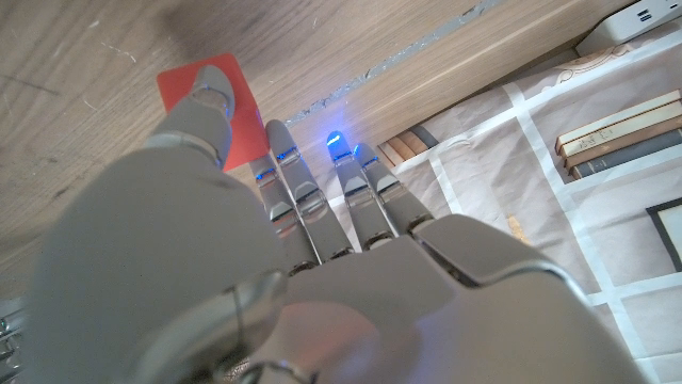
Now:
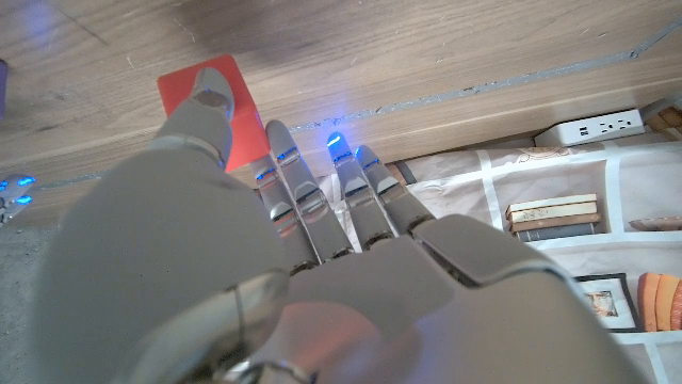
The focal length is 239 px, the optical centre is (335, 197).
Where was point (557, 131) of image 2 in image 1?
[607, 28]
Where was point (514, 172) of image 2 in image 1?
[556, 96]
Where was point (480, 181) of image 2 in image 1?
[514, 120]
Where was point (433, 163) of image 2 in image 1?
[453, 116]
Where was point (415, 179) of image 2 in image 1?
[436, 141]
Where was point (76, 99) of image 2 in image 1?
[66, 158]
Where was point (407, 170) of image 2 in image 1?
[425, 132]
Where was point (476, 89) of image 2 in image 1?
[479, 7]
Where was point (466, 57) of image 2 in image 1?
out of view
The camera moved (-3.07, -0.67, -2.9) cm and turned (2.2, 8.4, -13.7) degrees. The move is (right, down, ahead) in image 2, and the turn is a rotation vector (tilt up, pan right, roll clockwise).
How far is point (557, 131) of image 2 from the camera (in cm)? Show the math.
In image 1: (607, 28)
Lens distortion: small, but non-square pixels can throw off triangulation
Depth ≈ 45.6 cm
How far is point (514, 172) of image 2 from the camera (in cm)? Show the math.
In image 1: (556, 96)
Lens distortion: small, but non-square pixels can throw off triangulation
Depth ≈ 47.4 cm
